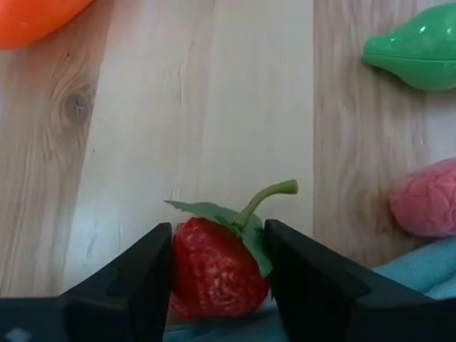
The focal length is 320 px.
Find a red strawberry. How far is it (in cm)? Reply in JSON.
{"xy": [220, 285], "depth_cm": 8.8}
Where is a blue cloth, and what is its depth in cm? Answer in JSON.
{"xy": [450, 269], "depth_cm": 9.7}
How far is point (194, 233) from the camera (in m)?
0.095
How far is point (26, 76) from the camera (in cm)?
12.9
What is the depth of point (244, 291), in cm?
8.8
